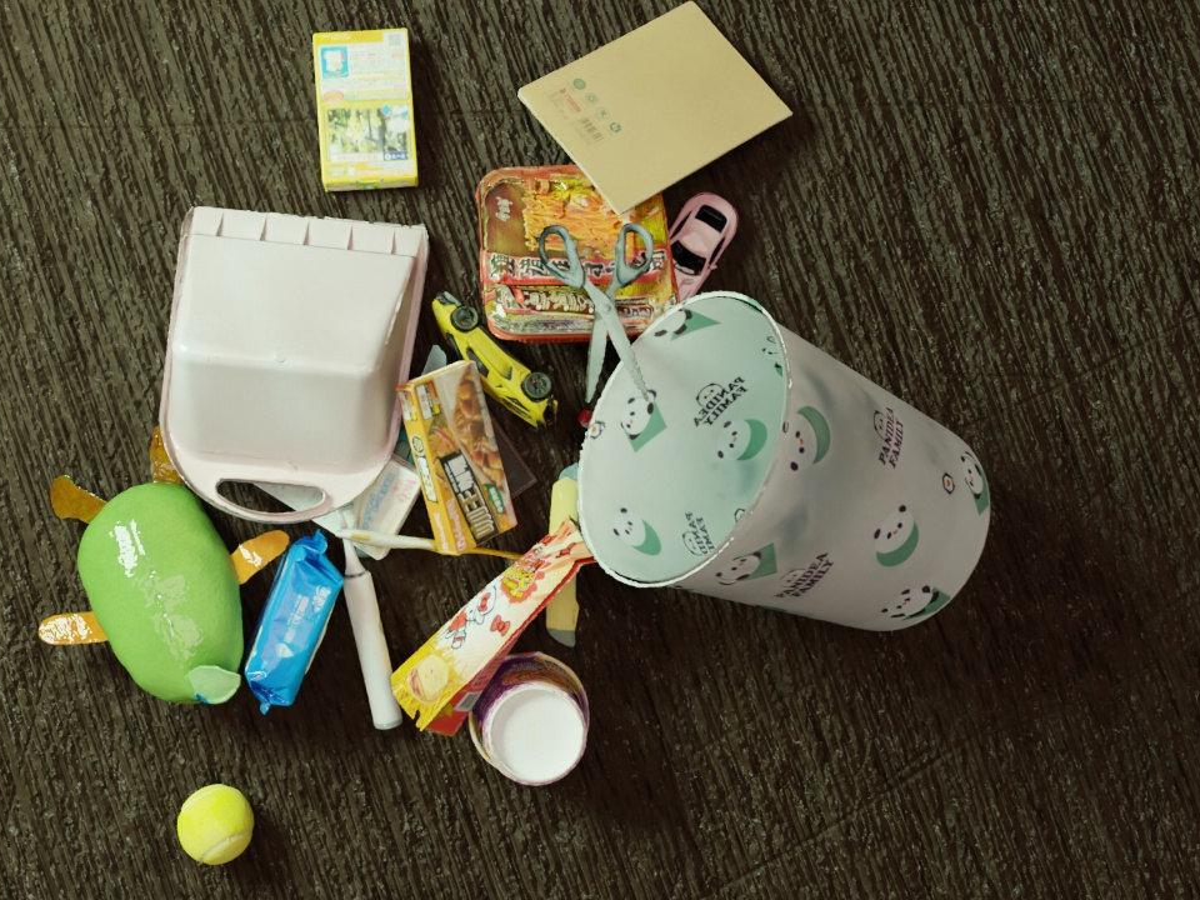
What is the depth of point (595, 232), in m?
0.96
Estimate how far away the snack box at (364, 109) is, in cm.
104.4
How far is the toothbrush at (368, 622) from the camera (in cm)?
99.9
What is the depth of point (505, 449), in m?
1.03
